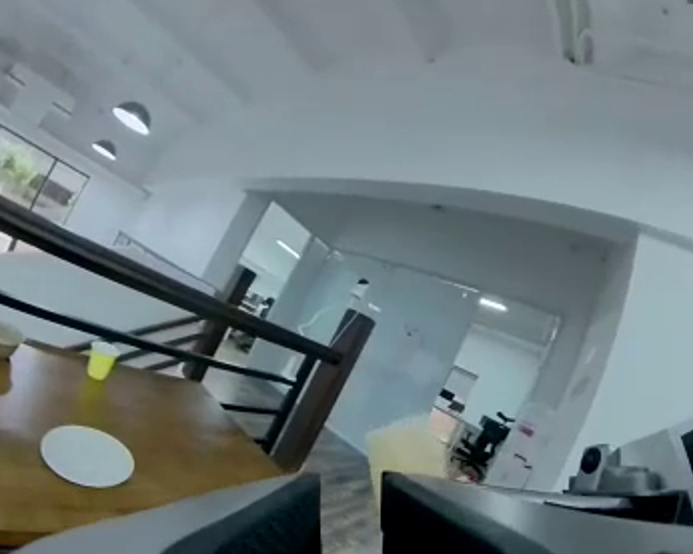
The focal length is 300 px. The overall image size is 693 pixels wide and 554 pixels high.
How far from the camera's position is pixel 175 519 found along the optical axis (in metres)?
0.056

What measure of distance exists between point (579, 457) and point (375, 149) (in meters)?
2.387

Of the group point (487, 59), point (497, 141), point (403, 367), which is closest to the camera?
point (497, 141)

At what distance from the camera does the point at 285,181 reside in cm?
300.2

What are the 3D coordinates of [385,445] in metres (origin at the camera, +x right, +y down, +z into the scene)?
(0.019, 0.082, 0.133)

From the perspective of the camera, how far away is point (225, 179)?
12.160ft

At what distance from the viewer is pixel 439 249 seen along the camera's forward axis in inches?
151.49

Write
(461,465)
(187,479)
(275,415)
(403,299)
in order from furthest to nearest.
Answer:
(461,465) → (403,299) → (275,415) → (187,479)

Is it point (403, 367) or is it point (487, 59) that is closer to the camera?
point (487, 59)

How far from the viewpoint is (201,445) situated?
0.604m

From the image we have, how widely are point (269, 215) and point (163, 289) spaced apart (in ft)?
12.247

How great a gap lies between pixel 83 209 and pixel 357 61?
509.3 centimetres

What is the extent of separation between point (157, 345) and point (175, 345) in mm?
1774

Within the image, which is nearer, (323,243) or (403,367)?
(403,367)

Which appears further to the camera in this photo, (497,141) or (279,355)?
(279,355)

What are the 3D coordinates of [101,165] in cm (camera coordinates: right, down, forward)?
(-443.2, -220.4, 467.1)

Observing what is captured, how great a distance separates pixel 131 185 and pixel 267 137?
3.537m

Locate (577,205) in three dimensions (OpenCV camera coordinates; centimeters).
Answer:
(122.2, -42.5, 140.2)

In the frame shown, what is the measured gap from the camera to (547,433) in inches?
77.33

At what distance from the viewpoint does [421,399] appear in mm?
3322

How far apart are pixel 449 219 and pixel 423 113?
6.005 ft

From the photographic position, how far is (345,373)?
5.893ft

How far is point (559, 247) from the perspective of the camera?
10.238 feet
